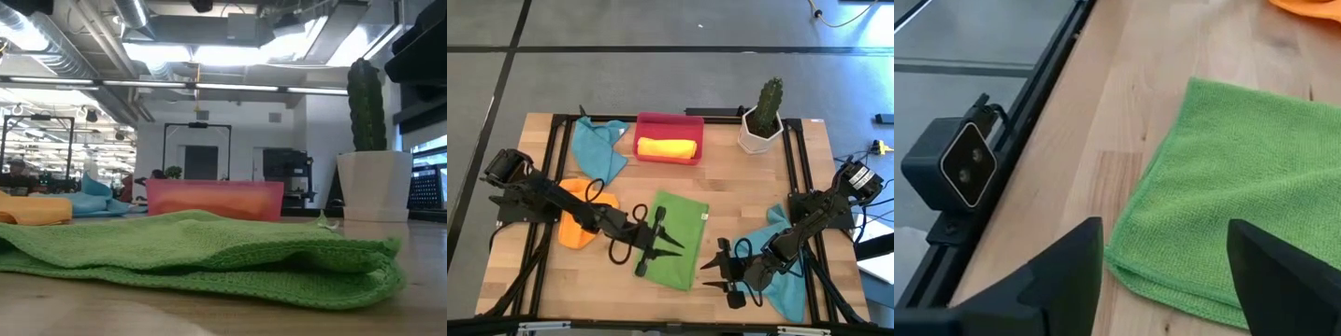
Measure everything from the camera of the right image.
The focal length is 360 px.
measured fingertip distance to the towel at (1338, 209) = 16 centimetres
